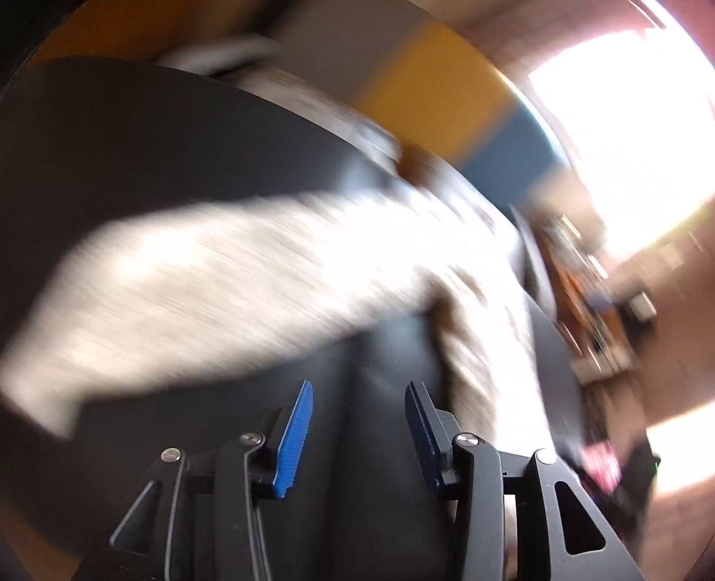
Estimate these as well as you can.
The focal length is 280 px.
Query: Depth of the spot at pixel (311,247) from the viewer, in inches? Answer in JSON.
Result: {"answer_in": 8.9}
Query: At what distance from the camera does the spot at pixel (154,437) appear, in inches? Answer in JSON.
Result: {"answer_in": 4.7}
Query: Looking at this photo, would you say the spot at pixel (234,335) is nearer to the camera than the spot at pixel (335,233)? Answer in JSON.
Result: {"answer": true}
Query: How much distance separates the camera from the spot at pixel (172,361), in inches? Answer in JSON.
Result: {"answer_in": 5.5}
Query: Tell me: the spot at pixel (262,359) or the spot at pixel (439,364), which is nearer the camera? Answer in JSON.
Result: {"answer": "spot at pixel (262,359)"}
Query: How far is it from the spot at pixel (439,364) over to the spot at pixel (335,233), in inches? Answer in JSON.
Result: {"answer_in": 6.4}
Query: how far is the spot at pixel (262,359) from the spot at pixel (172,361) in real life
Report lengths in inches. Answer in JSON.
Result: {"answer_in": 2.4}
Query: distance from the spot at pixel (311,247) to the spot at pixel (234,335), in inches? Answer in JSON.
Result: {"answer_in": 3.9}
